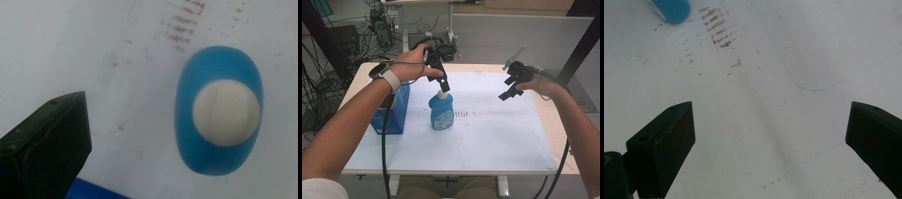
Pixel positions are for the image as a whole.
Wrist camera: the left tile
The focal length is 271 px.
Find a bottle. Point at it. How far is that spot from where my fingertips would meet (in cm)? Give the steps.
Where the fingertips would meet: pixel (202, 104), depth ≈ 11.4 cm
Bottle: pixel (220, 110), depth ≈ 12.5 cm
Forward = object depth - fingertip depth = 12.5 - 11.4 = 1.1 cm
Right of the fingertips ≈ 0.9 cm
Down from the fingertips ≈ 0.3 cm
Distance = √(forward² + right² + down²) = √(1.1² + 0.9² + 0.3²) = 1.5 cm
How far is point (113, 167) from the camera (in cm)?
33.0
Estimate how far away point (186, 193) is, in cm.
33.1
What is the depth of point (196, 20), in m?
0.314
